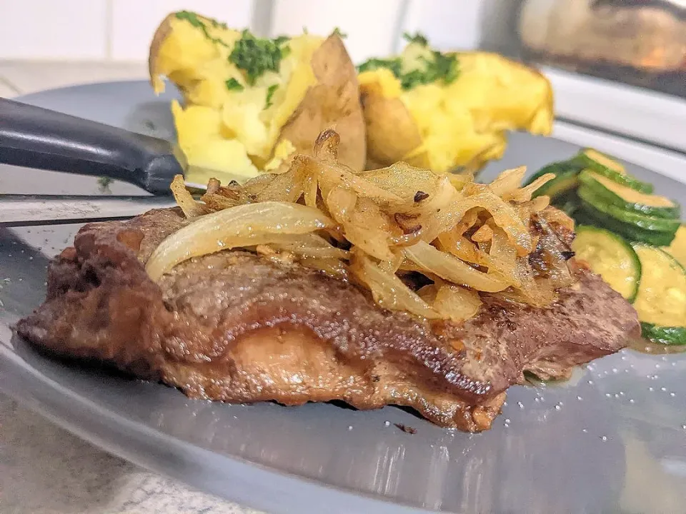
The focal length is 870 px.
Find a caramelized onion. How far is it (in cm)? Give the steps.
Location: (386, 230)
Edge pixels: (183, 210), (566, 253)
Apparent size = √((566 - 183)² + (253 - 210)²) = 385 px
Actual size ≈ 9.3 cm
Distance = focal length × actual size / apparent size = 870 × 9.3 / 385 = 21.0 cm
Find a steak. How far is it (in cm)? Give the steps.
Location: (304, 329)
Edge pixels: (21, 320), (622, 346)
Apparent size = √((622 - 21)² + (346 - 320)²) = 602 px
Actual size ≈ 14.0 cm
Distance = focal length × actual size / apparent size = 870 × 14.0 / 602 = 20.2 cm
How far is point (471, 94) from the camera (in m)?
0.359
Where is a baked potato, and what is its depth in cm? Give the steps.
Location: (256, 96)
Edge pixels: (151, 68), (363, 124)
Apparent size = √((363 - 151)² + (124 - 68)²) = 219 px
Actual size ≈ 8.5 cm
Distance = focal length × actual size / apparent size = 870 × 8.5 / 219 = 33.8 cm
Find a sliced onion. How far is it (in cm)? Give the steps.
Location: (234, 232)
Edge pixels: (148, 260), (319, 210)
Apparent size = √((319 - 148)² + (260 - 210)²) = 178 px
Actual size ≈ 4.2 cm
Distance = focal length × actual size / apparent size = 870 × 4.2 / 178 = 20.5 cm
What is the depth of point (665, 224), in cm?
32.0
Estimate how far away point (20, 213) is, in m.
0.241
